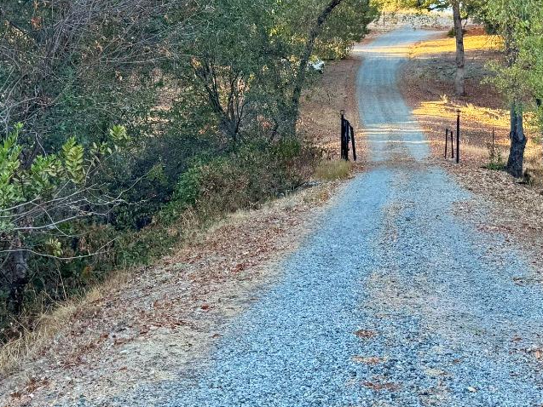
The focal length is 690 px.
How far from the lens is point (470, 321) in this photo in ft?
23.4

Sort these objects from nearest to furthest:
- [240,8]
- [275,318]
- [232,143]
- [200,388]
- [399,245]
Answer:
1. [200,388]
2. [275,318]
3. [399,245]
4. [240,8]
5. [232,143]

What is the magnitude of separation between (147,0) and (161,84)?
2.05 meters

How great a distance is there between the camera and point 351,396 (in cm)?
544

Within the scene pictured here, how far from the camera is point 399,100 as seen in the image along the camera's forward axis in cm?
3613

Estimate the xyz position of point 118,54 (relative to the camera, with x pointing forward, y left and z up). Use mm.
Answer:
(11603, 2547, 2517)

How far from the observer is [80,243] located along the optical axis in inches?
475

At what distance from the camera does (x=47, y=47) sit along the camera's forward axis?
34.2ft

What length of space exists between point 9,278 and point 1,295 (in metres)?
0.28

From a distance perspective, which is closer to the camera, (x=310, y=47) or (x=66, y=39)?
(x=66, y=39)

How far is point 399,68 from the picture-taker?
1729 inches

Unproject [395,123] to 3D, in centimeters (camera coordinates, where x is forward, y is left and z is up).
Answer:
(3082, -560, 367)

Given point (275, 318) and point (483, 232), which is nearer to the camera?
point (275, 318)

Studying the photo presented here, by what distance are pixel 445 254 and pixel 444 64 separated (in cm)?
3409

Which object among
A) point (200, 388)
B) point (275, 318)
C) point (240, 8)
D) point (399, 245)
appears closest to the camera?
point (200, 388)

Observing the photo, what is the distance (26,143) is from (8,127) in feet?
2.28

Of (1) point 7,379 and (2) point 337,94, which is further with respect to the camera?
(2) point 337,94

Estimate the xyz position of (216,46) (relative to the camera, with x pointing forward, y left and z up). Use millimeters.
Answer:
(14963, 1182, 3456)

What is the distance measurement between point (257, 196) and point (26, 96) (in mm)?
6352

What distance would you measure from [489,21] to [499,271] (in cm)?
969

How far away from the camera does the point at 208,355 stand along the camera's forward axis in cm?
648

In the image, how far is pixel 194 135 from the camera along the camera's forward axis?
55.9 ft

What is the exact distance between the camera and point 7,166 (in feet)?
20.9
